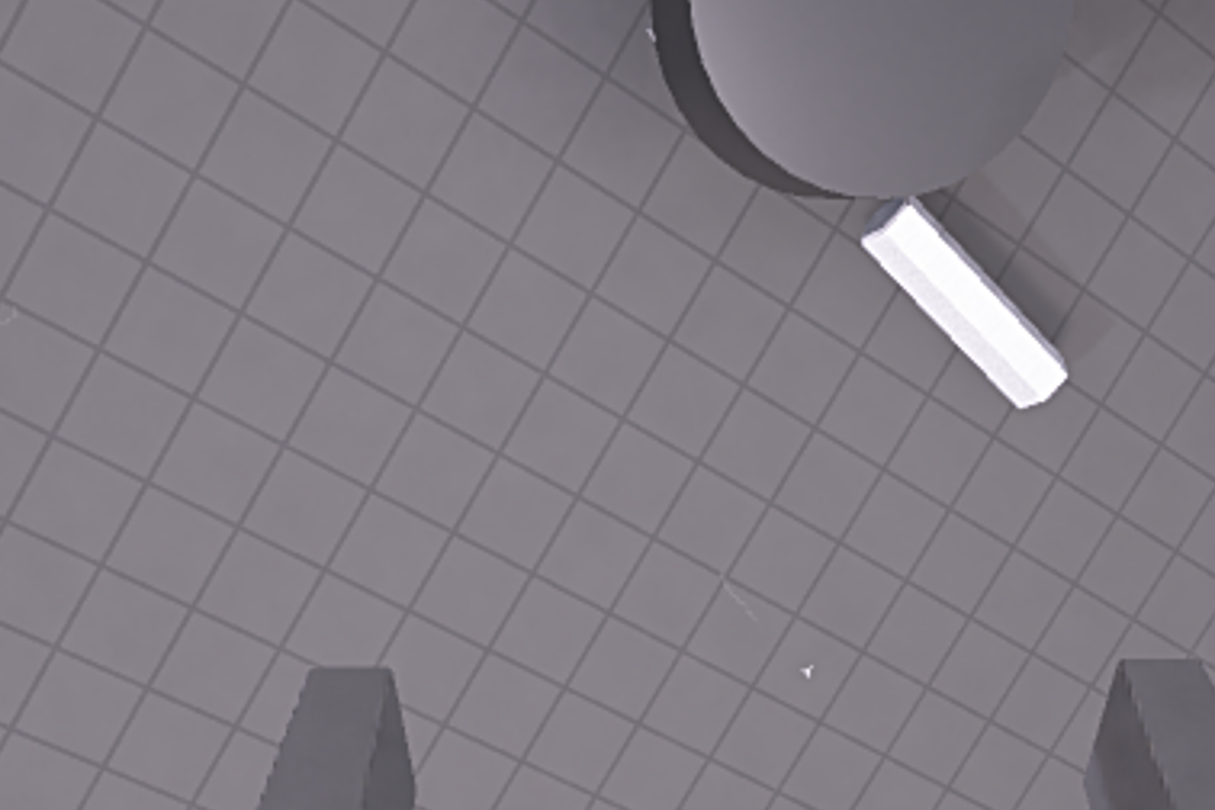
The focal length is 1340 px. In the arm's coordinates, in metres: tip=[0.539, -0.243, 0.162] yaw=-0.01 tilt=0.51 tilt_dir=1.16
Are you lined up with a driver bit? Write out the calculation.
Driver bit: pixel (962, 300)
Spot straight below the gripper: (589, 503)
Gap right in the image ≈ 0.051 m
Gap up in the image ≈ 0.028 m
Image right, in the arm's axes = (cos(yaw), sin(yaw)) = (cos(-0.01), sin(-0.01)) = (1.000, -0.010)
Image up, in the arm's axes = (-sin(yaw), cos(yaw)) = (0.010, 1.000)
Move = gap right × image right + gap up × image up = 0.051 × (1.000, -0.010) + 0.028 × (0.010, 1.000) = (0.051, 0.027) m
New position = tip + move = (0.539, -0.243) + (0.051, 0.027) = (0.590, -0.216) m
Distance to move = √(0.051² + 0.027²) = 0.058 m
Lined up (within 0.02 m)? 0.058 ≥ 0.02, so no
